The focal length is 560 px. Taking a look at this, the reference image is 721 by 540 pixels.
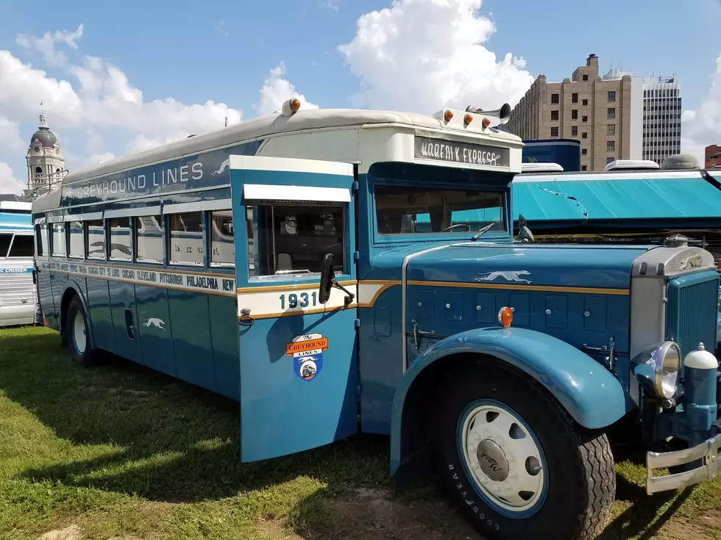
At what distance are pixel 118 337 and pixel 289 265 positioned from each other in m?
3.87

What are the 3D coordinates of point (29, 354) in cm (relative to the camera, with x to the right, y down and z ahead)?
(-505, 129, 856)

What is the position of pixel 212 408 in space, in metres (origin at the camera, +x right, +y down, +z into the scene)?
(-1.51, 1.42, 5.74)

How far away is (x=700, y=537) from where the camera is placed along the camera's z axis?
10.5ft

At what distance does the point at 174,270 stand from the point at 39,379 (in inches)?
119

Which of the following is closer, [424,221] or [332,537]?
[332,537]

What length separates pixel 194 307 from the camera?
518cm

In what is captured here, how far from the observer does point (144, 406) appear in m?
5.82

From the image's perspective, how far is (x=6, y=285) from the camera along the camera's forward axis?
11773 millimetres

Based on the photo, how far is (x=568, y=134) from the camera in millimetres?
74938

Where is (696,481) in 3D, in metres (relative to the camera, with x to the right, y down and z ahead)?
(1.72, 1.09, 2.88)

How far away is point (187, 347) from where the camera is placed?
544 cm

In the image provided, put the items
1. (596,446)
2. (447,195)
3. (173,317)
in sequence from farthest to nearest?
(173,317), (447,195), (596,446)

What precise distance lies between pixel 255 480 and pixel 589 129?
79.8 m

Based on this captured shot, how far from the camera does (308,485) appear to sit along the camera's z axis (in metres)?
3.90

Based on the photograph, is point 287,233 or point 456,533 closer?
point 456,533

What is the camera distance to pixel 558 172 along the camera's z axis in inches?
545

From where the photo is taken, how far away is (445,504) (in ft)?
11.9

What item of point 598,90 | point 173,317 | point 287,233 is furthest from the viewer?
point 598,90

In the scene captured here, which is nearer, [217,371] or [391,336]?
[391,336]

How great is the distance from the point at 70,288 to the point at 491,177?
6.27m

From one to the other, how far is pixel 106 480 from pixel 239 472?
951mm

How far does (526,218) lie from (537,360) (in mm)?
8969
